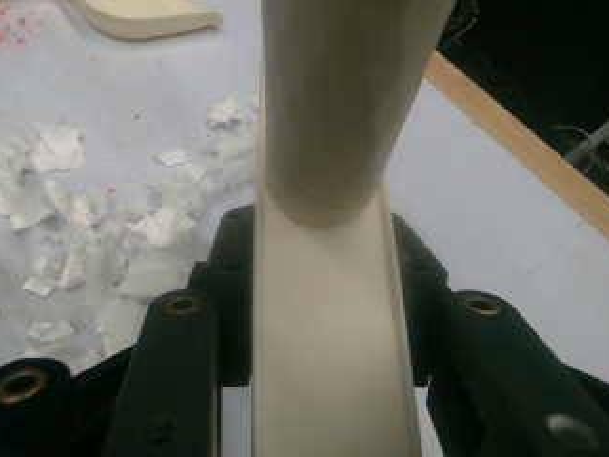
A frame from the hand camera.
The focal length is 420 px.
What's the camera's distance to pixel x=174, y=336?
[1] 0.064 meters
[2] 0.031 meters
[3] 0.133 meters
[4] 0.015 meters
1
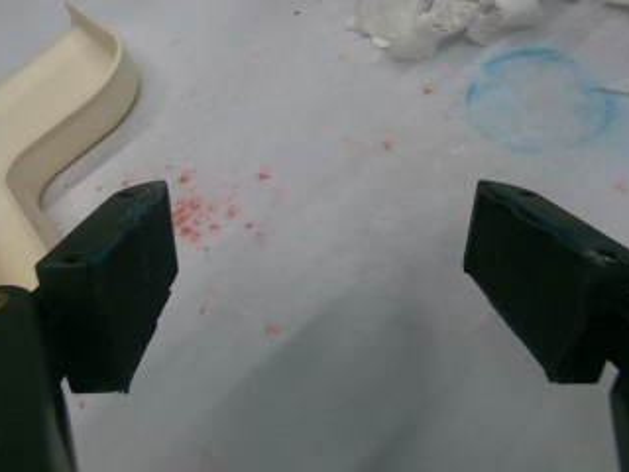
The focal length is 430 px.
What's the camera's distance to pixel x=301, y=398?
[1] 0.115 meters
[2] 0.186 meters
1
